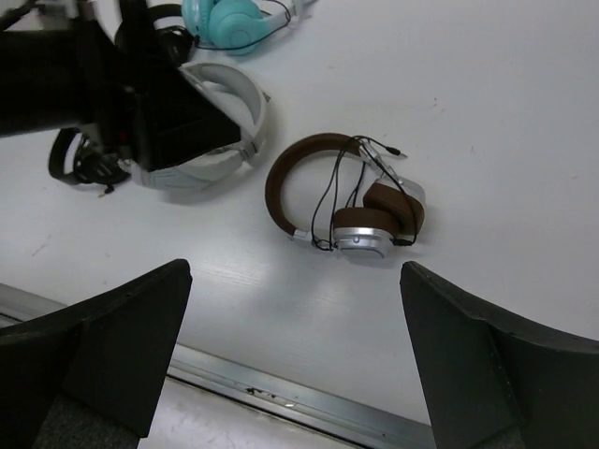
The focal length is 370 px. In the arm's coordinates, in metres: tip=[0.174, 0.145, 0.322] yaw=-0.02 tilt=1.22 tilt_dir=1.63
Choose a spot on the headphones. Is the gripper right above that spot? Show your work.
Headphones: pixel (367, 231)
Where the gripper would land: (362, 324)
Error right in the image ≈ 0.016 m
Error up in the image ≈ 0.093 m
Image right, in the arm's axes = (cos(yaw), sin(yaw)) = (cos(-0.02), sin(-0.02)) = (1.000, -0.020)
Image up, in the arm's axes = (-sin(yaw), cos(yaw)) = (0.020, 1.000)
Move = error right * image right + error up * image up = 0.016 * (1.000, -0.020) + 0.093 * (0.020, 1.000) = (0.018, 0.093) m
Target = tip + move = (0.174, 0.145) + (0.018, 0.093) = (0.192, 0.238) m
Distance to move = sqrt(0.018^2 + 0.093^2) = 0.095 m
Lined up (within 0.02 m)? 0.095 >= 0.02, so no
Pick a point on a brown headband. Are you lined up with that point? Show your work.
Brown headband: pixel (314, 144)
Where the gripper would land: (362, 324)
Error right in the image ≈ -0.051 m
Error up in the image ≈ 0.237 m
Image right, in the arm's axes = (cos(yaw), sin(yaw)) = (cos(-0.02), sin(-0.02)) = (1.000, -0.020)
Image up, in the arm's axes = (-sin(yaw), cos(yaw)) = (0.020, 1.000)
Move = error right * image right + error up * image up = -0.051 * (1.000, -0.020) + 0.237 * (0.020, 1.000) = (-0.046, 0.238) m
Target = tip + move = (0.174, 0.145) + (-0.046, 0.238) = (0.128, 0.383) m
Distance to move = sqrt((-0.046)^2 + 0.238^2) = 0.242 m
Lined up (within 0.02 m)? 0.242 >= 0.02, so no
